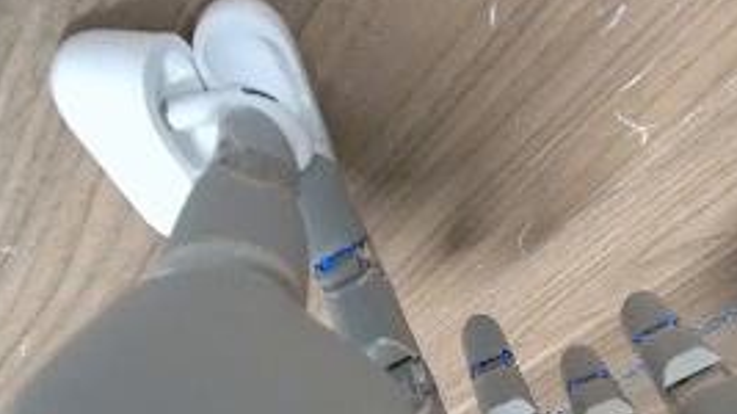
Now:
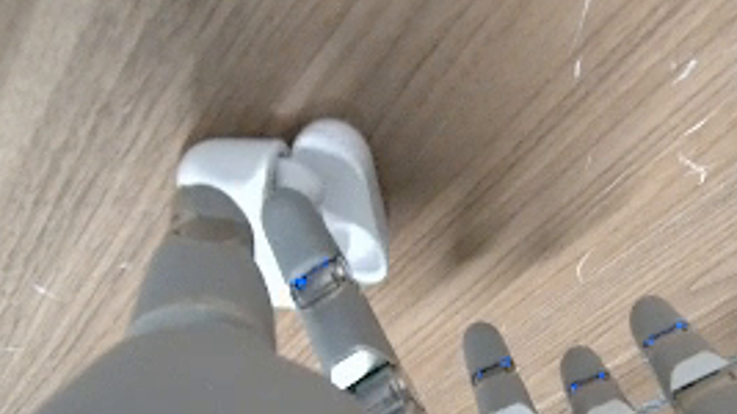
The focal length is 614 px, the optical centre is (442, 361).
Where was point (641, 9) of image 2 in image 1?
out of view
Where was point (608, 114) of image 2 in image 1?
[533, 68]
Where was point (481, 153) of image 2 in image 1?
[396, 115]
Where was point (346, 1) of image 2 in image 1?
out of view
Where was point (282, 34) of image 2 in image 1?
out of view
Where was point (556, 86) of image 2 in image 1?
[471, 37]
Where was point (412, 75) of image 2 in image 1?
[304, 26]
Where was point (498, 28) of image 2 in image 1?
out of view
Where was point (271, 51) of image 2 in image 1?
out of view
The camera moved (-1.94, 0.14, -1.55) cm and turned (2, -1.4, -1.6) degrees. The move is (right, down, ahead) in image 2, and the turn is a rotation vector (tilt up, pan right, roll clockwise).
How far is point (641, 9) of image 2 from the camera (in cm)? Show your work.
Same point in image 1: out of view, so can't triangulate
Depth by eye ≈ 16.1 cm
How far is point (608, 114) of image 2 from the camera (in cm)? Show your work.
Same point in image 1: (533, 68)
Lens distortion: small, but non-square pixels can throw off triangulation
Depth by eye ≈ 18.9 cm
